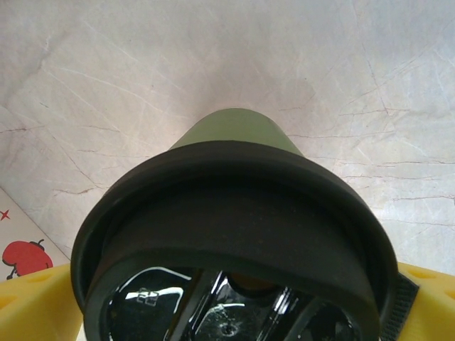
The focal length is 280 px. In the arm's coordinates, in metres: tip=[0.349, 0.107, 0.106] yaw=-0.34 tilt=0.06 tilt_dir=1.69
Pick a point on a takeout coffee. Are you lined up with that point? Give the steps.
Takeout coffee: pixel (234, 213)
Spot straight below the gripper: (231, 167)
Gap right in the image ≈ 0.003 m
Gap up in the image ≈ 0.037 m, after correcting for the viewing angle (in raw pixels, the point is below the landing spot)
Image right, in the arm's axes = (cos(yaw), sin(yaw)) = (cos(-0.34), sin(-0.34)) = (0.943, -0.333)
Image up, in the arm's axes = (-sin(yaw), cos(yaw)) = (0.333, 0.943)
Move = gap right · image right + gap up · image up = 0.003 · (0.943, -0.333) + 0.037 · (0.333, 0.943) = (0.015, 0.034) m
New position = tip + move = (0.349, 0.107) + (0.015, 0.034) = (0.364, 0.141) m
Length of the move = √(0.015² + 0.034²) = 0.037 m
Lined up (within 0.02 m)? 0.037 ≥ 0.02, so no
